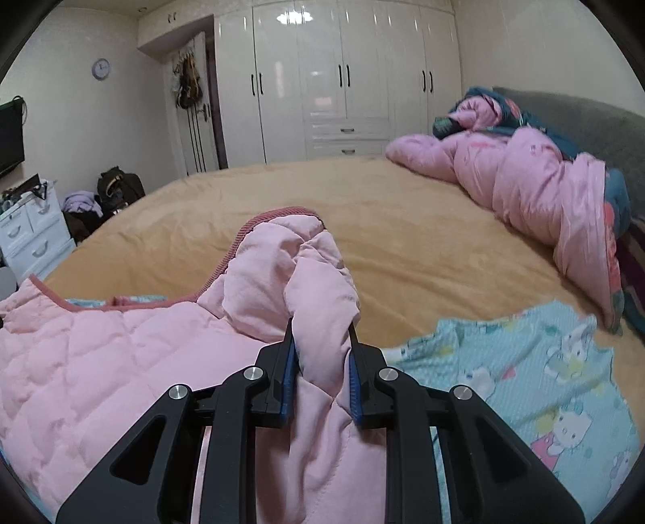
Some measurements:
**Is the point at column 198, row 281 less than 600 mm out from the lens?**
yes

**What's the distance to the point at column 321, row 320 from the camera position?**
Close to 10.5 cm.

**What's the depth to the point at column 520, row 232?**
That's 50.7 cm.

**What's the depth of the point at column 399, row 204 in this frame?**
It's 68.1 cm away.

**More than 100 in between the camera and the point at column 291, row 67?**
no

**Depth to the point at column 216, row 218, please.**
Maybe 66.1 cm.

